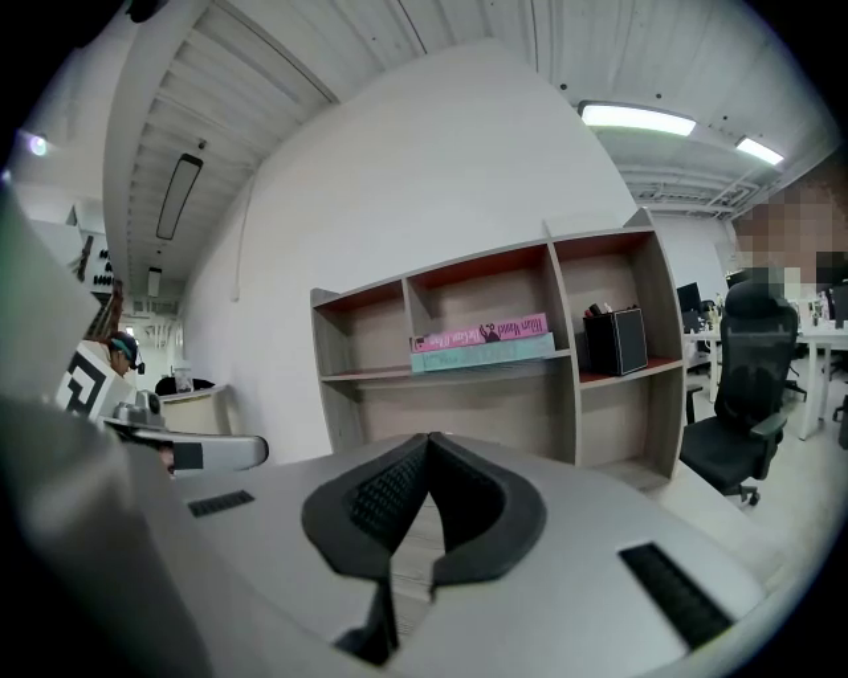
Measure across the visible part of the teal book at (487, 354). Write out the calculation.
Physical size ≈ 24.3 cm
Opposite edges: (413, 366), (553, 344)
Apparent size = sqrt((553 - 413)^2 + (366 - 344)^2) = 142 px
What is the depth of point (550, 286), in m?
0.368
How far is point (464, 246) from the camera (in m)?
0.544
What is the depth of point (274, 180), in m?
1.016
